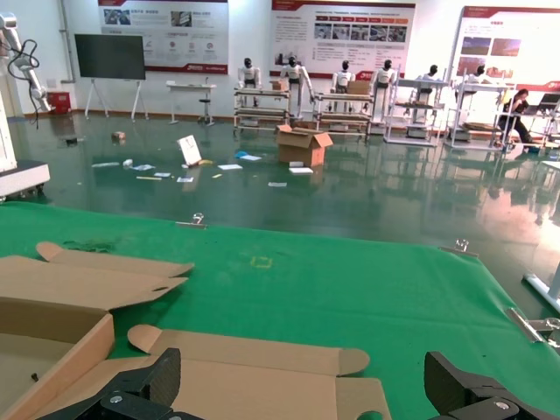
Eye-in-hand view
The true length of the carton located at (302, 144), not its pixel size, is 65 cm.
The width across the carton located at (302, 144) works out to 41 cm.
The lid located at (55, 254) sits 64 cm from the camera.
